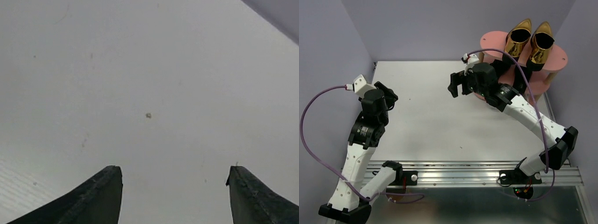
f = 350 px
### Determine whether point column 210, row 201 is positioned at a distance of less than 90 cm from the camera. Write 1 for yes and 0 for no.
1

### What distance separates point column 267, row 63 from the camera?
approximately 61.8 cm

### Of point column 48, row 59 and point column 82, row 214, which sits deeper in the scene?
point column 48, row 59

### How far does point column 145, row 88 lie from the point of view of this shot?
approximately 51.3 cm

### Along the viewing direction, how far away is point column 198, row 150?
approximately 50.7 cm

